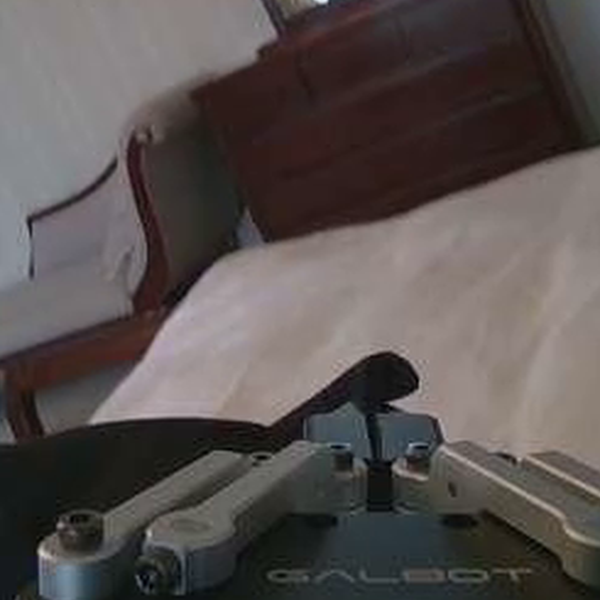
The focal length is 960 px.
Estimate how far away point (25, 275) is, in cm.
424.2
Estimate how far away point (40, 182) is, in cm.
408.2
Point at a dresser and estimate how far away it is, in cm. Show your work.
Pixel: (420, 91)
Endpoints: (229, 157), (552, 41)
Apparent size = √((552 - 229)² + (157 - 41)²) = 343 px
Physical size ≈ 113.0 cm
Depth = focal length · physical size / apparent size = 960 · 113.0 / 343 = 316.3 cm
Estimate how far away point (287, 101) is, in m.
3.170
